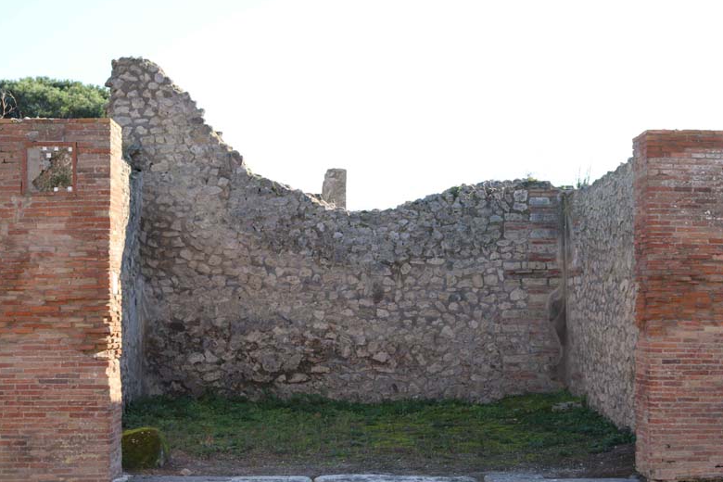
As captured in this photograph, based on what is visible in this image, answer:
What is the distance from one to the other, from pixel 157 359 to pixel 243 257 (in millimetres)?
1572

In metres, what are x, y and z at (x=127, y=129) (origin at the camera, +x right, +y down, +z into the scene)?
(-2.79, -1.33, 10.08)

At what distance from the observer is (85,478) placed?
18.6 feet

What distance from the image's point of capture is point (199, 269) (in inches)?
393

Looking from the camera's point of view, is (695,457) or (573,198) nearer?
(695,457)

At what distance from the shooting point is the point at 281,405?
31.8 ft

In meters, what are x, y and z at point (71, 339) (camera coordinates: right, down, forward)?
(-1.98, 0.68, 5.73)

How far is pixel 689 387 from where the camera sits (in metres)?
5.88

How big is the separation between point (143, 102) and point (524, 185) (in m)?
4.69

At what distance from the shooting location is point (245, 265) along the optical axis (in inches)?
393

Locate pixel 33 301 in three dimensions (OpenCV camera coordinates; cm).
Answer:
(-224, 42, 574)

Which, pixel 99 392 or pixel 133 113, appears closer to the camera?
pixel 99 392

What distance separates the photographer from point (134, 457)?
641cm

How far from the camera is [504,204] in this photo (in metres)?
10.1

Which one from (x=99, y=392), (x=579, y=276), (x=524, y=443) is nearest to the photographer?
(x=99, y=392)

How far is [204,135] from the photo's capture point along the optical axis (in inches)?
397

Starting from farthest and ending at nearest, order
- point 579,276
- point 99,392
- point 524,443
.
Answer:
point 579,276, point 524,443, point 99,392

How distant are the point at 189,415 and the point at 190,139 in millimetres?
3286

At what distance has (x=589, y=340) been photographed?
29.2ft

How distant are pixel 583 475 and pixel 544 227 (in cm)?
433

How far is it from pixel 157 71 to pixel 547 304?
5428 mm

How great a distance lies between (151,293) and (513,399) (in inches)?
176

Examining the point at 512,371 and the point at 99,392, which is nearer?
the point at 99,392
